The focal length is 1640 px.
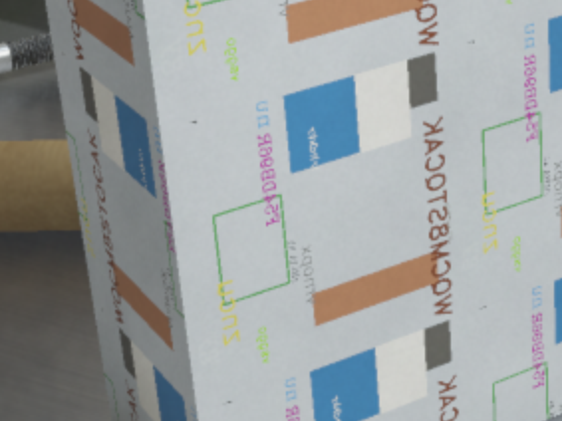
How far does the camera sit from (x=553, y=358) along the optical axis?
34.3 centimetres

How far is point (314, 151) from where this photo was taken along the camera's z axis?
0.295 metres

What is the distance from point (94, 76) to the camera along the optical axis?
302 millimetres

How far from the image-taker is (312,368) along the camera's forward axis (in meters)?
0.313

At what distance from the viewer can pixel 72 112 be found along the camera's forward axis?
321 mm

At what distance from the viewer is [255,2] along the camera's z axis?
0.278 metres

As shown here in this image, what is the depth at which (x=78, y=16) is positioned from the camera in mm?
301
